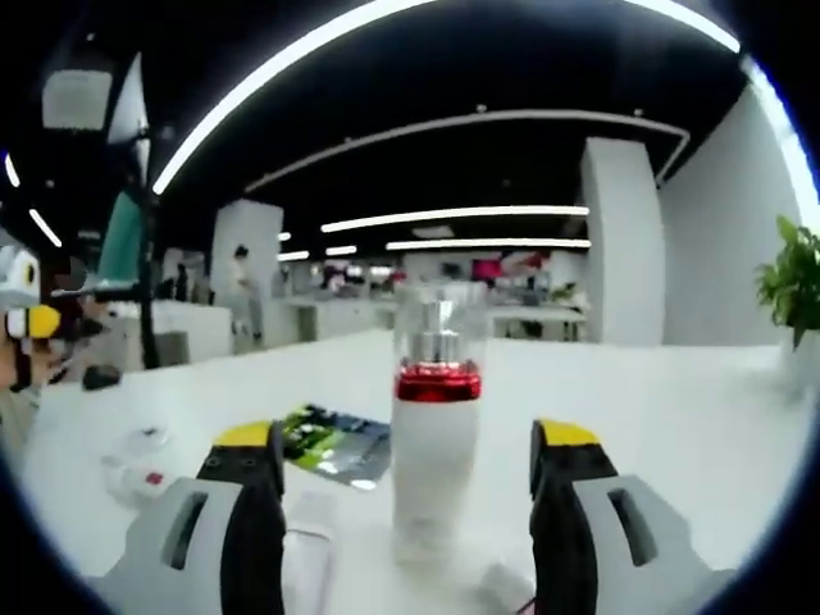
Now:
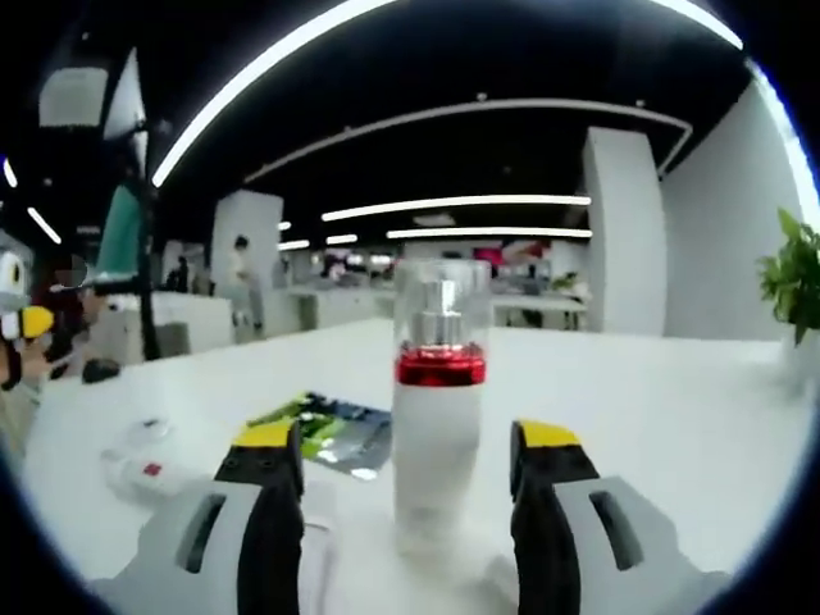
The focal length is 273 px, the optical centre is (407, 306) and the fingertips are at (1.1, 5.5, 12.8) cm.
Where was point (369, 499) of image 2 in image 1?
[368, 509]
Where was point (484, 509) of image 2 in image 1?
[482, 518]
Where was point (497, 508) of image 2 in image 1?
[495, 517]
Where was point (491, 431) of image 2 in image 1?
[487, 445]
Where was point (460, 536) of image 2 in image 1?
[458, 545]
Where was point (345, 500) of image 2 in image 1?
[345, 510]
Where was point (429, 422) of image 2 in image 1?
[427, 435]
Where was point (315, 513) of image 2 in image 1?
[314, 521]
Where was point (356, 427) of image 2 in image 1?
[356, 439]
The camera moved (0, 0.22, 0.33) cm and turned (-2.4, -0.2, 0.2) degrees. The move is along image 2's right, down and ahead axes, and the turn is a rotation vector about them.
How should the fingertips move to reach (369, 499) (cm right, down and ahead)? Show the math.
Match in image 1: (368, 509)
Lens distortion: too large to triangulate
Depth by eye ≈ 17.9 cm
Right of the camera ≈ -3.1 cm
Down from the camera ≈ 15.7 cm
Offset = (right, down, depth) − fingertips = (-3.1, 15.7, 17.9) − (1.1, 5.5, 12.8) = (-4.2, 10.2, 5.1) cm
Would closing now pinch that exact spot? no
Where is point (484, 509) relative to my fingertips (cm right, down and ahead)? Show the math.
Match in image 1: (482, 518)
Lens distortion: too large to triangulate
Depth by eye ≈ 16.7 cm
Right of the camera ≈ 6.2 cm
Down from the camera ≈ 16.3 cm
Offset = (right, down, depth) − fingertips = (6.2, 16.3, 16.7) − (1.1, 5.5, 12.8) = (5.1, 10.8, 3.9) cm
Would closing now pinch that exact spot? no
